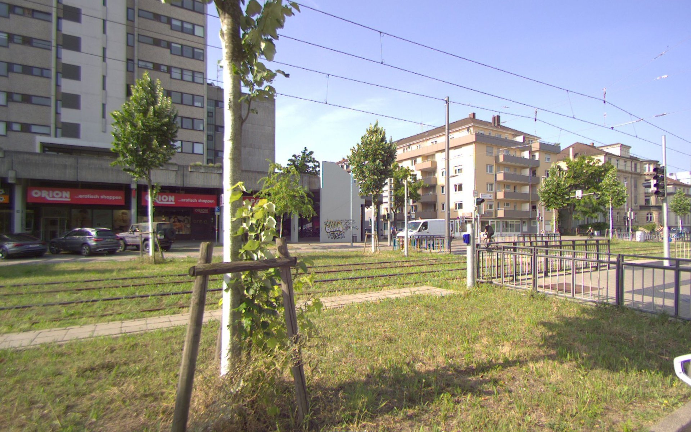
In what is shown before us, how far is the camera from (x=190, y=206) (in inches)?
1448

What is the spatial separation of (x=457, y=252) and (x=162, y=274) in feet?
41.2

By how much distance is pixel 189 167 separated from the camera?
99.4 feet

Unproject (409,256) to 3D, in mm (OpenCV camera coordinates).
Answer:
(2643, 1582, 15423)

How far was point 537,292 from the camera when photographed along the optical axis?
22.0 ft

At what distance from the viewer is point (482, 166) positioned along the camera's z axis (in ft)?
180

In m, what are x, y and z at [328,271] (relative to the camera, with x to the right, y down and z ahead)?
(-0.60, 1.52, 10.47)

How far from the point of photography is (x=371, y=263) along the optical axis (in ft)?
41.9

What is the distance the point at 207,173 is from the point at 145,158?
1886 centimetres

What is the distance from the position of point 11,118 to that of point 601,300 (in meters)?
47.7

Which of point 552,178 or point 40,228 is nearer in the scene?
point 552,178

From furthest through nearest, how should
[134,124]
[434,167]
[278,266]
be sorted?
[434,167] → [134,124] → [278,266]

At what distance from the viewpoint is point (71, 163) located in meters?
26.2

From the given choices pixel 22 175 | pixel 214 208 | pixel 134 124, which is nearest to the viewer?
pixel 214 208

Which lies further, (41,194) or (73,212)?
(73,212)

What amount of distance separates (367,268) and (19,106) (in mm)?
41835

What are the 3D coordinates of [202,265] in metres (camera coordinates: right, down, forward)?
(-5.00, 1.55, 12.18)

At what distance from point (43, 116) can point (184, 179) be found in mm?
18624

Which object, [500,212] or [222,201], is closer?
[222,201]

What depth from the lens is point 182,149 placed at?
4189cm

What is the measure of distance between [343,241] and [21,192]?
2573 cm

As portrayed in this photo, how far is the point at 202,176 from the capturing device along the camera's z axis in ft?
101

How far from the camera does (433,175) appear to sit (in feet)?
199
